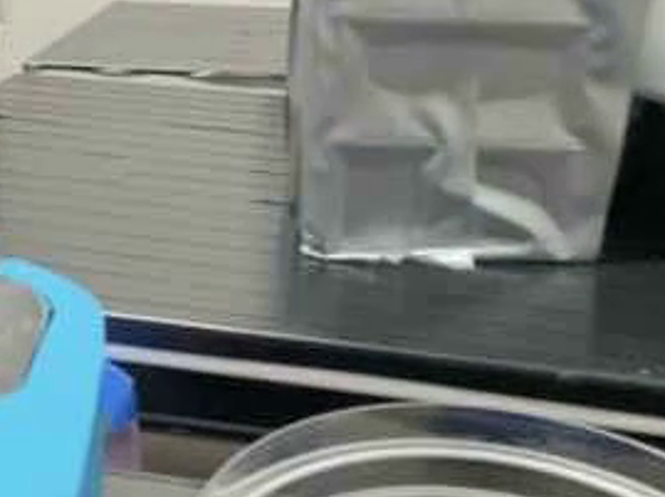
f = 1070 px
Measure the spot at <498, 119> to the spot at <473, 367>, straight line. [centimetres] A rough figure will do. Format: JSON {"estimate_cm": 8}
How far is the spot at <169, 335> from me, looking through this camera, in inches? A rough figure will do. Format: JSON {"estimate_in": 11}
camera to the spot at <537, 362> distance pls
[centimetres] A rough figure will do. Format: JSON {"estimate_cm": 26}
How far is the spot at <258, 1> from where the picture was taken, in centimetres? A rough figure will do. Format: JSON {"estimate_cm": 115}
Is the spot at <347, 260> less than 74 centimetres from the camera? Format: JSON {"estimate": true}
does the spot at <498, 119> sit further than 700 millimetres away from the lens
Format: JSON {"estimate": false}
